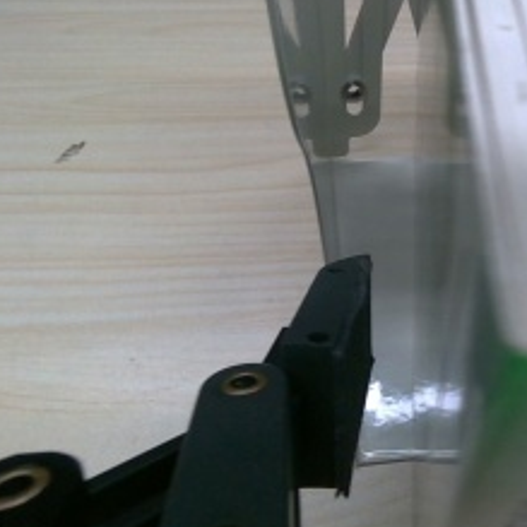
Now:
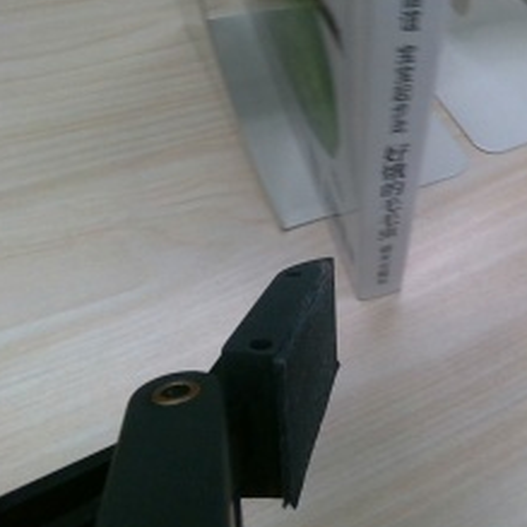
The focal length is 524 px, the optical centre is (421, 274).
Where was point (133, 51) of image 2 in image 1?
[268, 183]
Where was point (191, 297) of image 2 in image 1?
out of view
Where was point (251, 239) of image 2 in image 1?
hidden
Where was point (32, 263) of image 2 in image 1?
[65, 427]
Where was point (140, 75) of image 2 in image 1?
[265, 213]
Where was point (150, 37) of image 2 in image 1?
[291, 170]
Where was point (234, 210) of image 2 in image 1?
hidden
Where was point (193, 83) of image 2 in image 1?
[316, 233]
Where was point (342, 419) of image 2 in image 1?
out of view
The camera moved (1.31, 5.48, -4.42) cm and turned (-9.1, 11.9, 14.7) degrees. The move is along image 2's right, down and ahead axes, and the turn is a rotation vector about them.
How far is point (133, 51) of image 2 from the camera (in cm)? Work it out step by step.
In image 1: (268, 183)
Lens distortion: small
With the camera's turn undone = (268, 183) rotated by (9.1, -11.9, -14.7) degrees = (100, 145)
Disparity in y = 145 - 51 = 94 px
Pixels from centre = 145 - 274 = -129 px
Depth = (focal length * move down - pixels from centre * move ahead) / disparity = (524 * 5.48 - (-129) * (-4.42)) / 94 = (2871.52 - 570.18) / 94 = 2301.34 / 94 = 24.5 cm
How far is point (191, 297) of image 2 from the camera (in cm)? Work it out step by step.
In image 1: out of view, so can't triangulate
Depth ~ 18.0 cm
